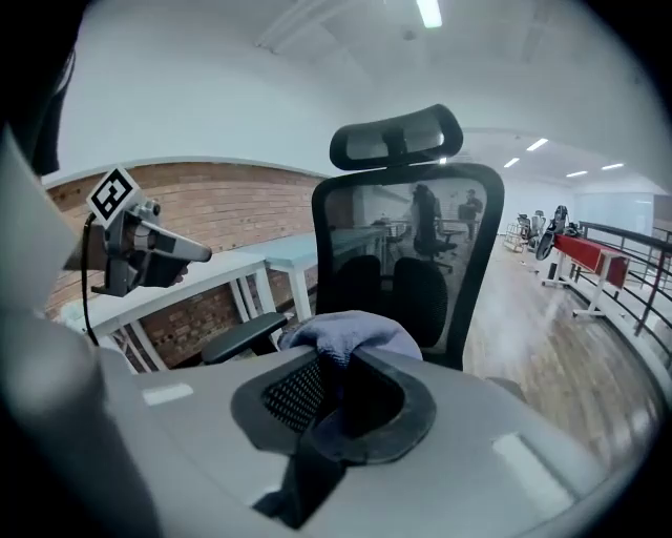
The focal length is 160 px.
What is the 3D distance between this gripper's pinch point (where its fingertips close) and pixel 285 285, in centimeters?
160.6

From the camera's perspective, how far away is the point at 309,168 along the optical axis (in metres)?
1.509

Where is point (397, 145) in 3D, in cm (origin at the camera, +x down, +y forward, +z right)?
(-33.5, 35.4, 15.6)

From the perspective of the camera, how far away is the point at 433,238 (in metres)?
0.340

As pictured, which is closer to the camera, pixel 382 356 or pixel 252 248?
pixel 382 356

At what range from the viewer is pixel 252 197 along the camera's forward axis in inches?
46.67

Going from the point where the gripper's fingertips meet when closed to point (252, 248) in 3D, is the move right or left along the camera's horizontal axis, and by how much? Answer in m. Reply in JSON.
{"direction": "left", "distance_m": 0.610}

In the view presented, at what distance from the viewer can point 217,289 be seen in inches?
40.61

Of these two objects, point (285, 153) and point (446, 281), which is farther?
point (285, 153)

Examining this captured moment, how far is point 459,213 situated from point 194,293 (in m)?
0.902

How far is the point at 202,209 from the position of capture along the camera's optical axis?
0.871 meters

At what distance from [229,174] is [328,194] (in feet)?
3.556

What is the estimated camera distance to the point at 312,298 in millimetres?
1848

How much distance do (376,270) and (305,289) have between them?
16.96 inches

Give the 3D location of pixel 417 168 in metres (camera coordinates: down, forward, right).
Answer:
(-0.255, 0.342, 0.197)

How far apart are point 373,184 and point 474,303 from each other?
39.6 centimetres

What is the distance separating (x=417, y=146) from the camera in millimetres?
326

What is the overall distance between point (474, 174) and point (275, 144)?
4.978 feet

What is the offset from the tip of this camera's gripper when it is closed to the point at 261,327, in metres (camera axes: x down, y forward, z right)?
(0.103, 0.276, -0.200)

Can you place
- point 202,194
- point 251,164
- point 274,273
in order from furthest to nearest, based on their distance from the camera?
point 274,273 > point 251,164 > point 202,194

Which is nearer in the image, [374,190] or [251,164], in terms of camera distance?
[374,190]

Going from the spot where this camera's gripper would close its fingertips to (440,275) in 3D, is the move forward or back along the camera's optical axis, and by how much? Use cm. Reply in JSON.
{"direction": "forward", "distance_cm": 22.9}

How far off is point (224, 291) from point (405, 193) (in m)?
1.339

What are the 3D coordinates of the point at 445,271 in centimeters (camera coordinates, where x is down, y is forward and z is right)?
(0.7, 32.8, 24.5)

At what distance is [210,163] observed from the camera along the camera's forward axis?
83.7cm

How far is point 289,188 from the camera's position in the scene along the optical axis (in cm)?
149.1

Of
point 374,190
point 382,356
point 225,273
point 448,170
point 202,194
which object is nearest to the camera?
point 382,356
